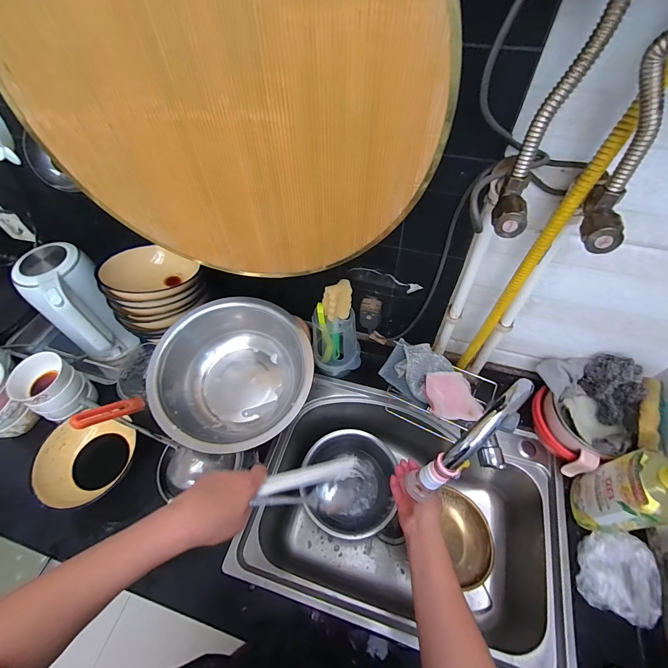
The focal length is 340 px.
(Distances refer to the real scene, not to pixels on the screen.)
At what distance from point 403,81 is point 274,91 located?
0.409ft

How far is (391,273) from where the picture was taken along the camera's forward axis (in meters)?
0.641

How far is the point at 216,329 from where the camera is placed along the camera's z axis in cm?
67.7

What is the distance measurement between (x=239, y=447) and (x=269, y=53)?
19.99 inches

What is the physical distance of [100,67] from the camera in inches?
12.83

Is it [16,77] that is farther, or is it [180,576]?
[180,576]

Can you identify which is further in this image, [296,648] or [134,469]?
[134,469]

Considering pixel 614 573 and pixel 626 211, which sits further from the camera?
pixel 614 573

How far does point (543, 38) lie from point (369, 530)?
2.751ft

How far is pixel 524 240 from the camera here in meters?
0.506

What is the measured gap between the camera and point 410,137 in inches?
14.33

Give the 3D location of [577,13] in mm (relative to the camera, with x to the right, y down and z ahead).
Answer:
(227, -299, 317)

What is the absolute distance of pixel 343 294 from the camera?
2.131 feet

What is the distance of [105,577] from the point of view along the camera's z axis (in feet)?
1.022

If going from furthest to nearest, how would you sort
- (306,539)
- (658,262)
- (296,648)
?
(306,539) → (296,648) → (658,262)

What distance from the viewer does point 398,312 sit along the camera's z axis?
0.730m

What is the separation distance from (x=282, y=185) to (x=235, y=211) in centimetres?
8.1

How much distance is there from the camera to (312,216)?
45.2cm

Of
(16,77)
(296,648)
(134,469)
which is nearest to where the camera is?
(16,77)

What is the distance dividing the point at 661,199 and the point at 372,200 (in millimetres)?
352

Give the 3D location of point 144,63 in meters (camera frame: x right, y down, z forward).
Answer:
(-0.177, -0.253, 0.319)

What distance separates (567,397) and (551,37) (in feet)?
1.864

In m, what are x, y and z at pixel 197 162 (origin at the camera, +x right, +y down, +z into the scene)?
(-0.160, -0.201, 0.399)
